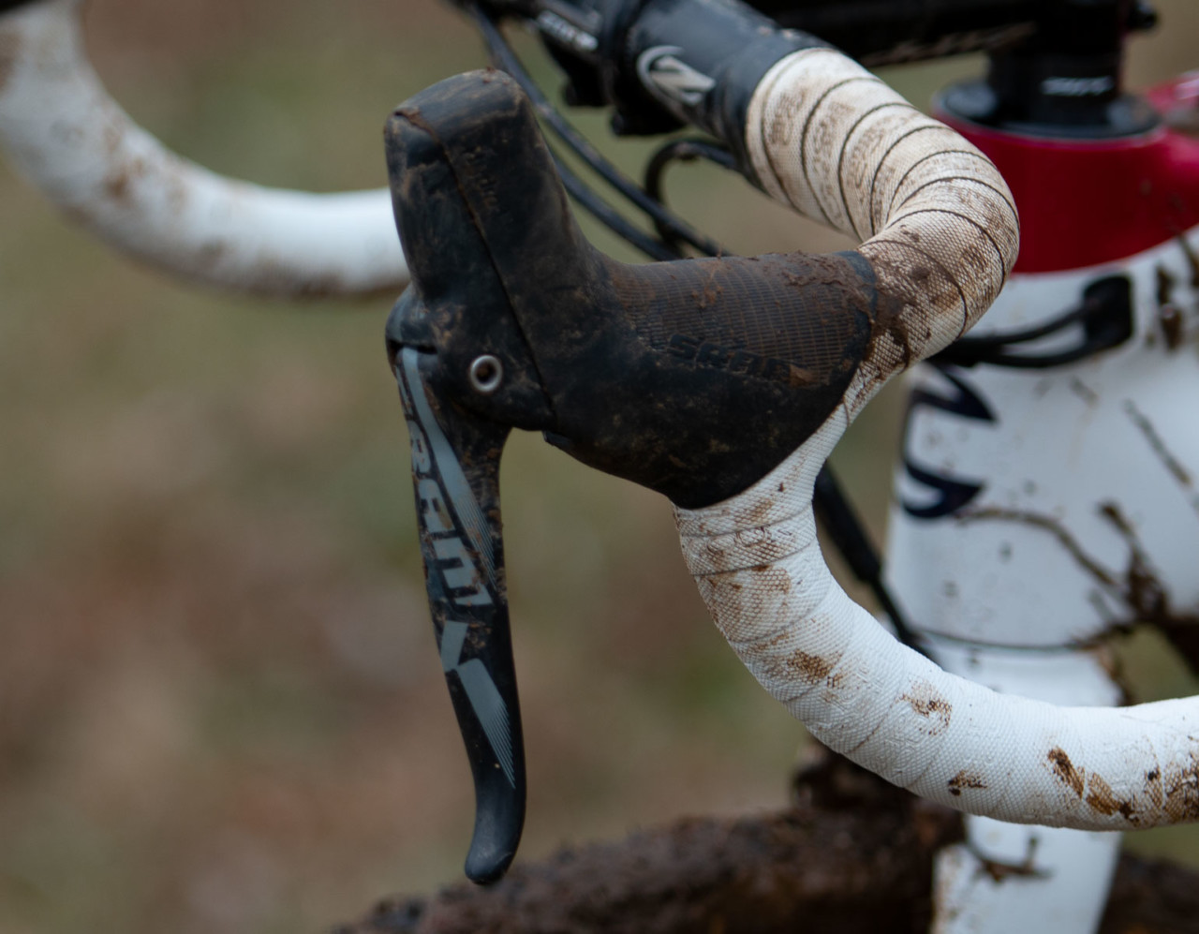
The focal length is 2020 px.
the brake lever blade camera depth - 0.452 metres
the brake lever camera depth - 0.437 metres
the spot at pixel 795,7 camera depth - 0.597 metres
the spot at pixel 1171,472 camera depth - 0.648 metres
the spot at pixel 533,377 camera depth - 0.438 metres
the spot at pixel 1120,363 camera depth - 0.644 metres
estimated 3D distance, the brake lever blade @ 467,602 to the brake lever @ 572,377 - 0.057 metres
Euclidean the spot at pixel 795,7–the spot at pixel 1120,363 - 0.156 metres
